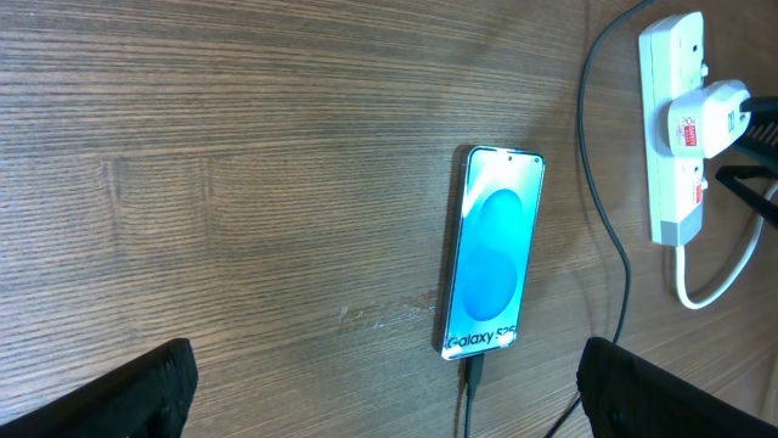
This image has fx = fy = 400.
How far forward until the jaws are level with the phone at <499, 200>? 17.3 centimetres
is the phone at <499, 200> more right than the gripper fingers yes
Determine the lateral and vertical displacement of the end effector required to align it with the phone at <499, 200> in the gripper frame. 7.3 centimetres right / 3.2 centimetres down
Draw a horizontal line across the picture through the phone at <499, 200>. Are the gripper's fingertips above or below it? below
